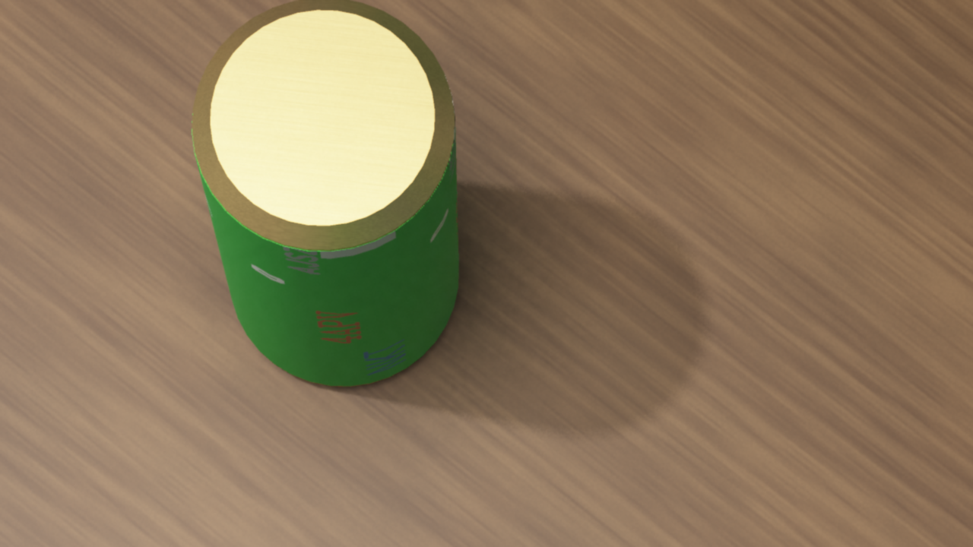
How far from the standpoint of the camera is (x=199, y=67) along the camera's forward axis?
951 mm

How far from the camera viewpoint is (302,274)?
827 mm

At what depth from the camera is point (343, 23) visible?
2.668 feet

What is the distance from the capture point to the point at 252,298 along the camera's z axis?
874 millimetres

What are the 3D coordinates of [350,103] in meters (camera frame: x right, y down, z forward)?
(-0.027, -0.034, 0.809)

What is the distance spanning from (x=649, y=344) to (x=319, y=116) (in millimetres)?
153

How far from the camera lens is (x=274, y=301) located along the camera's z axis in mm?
860

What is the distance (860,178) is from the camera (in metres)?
0.94

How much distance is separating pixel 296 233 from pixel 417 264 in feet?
0.16

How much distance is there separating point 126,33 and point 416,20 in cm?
6.8

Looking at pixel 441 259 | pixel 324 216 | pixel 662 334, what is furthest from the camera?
pixel 662 334

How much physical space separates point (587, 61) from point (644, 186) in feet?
0.11

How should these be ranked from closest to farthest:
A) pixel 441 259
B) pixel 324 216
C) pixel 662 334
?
1. pixel 324 216
2. pixel 441 259
3. pixel 662 334

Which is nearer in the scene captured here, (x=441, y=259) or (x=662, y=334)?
(x=441, y=259)

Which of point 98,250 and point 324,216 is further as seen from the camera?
point 98,250

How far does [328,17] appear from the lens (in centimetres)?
81.3

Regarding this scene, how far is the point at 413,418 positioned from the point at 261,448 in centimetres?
3.5

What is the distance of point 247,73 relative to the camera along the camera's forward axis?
81.0 centimetres

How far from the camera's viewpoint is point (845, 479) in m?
0.93

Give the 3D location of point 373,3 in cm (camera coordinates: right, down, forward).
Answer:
(-2.7, -6.4, 95.5)

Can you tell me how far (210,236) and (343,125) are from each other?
139mm

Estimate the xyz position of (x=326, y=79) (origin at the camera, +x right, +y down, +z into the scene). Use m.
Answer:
(-0.032, -0.039, 0.810)

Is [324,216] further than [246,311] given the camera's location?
No
